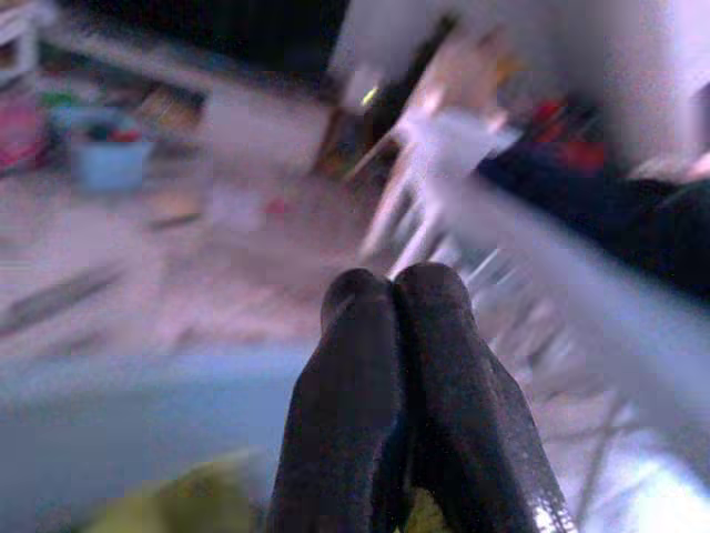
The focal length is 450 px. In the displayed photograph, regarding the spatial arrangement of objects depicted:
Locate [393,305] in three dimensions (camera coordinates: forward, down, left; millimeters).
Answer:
(80, 7, -6)

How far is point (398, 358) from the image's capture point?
0.215 ft

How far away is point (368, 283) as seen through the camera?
0.08 meters

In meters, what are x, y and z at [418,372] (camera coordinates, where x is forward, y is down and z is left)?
(0.063, 0.015, -0.008)

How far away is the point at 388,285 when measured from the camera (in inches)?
3.44

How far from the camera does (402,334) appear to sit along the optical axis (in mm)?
73

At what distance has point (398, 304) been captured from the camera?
82 mm

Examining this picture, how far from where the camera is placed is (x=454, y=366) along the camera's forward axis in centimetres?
6.2

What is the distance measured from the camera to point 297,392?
0.06 m

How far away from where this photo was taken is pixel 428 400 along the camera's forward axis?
6.0 centimetres

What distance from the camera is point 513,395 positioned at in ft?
0.20
